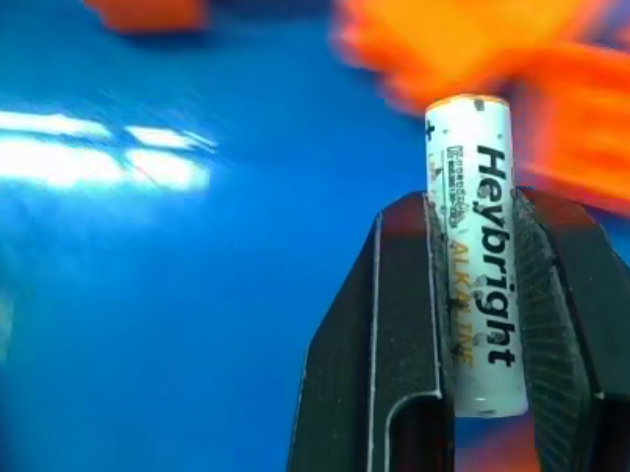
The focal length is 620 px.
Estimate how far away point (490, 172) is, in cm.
9.7
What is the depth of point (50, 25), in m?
0.134
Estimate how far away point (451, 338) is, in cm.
8.8
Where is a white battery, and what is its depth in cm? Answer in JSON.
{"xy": [476, 253], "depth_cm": 9.2}
